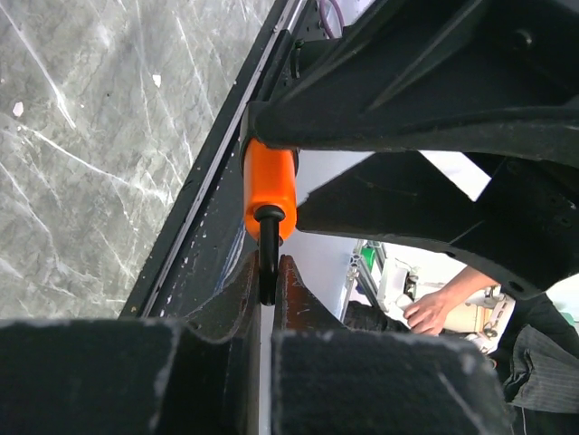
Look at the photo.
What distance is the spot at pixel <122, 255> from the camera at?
27.2 centimetres
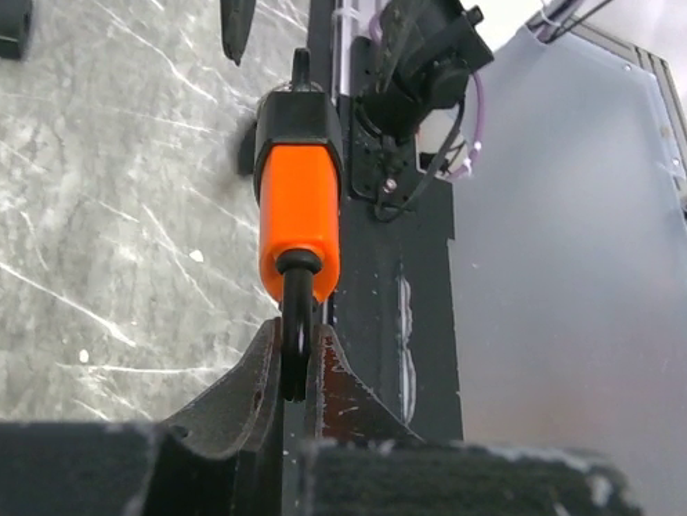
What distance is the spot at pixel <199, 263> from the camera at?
40.1 centimetres
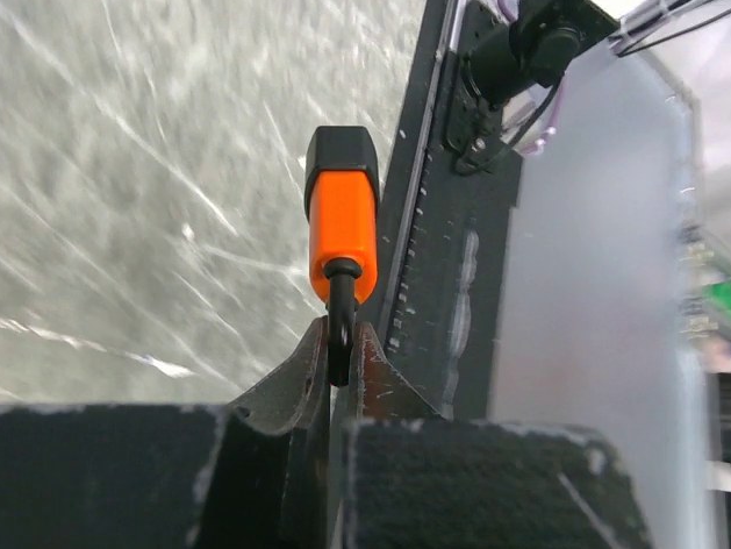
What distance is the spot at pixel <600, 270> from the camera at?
55.3 centimetres
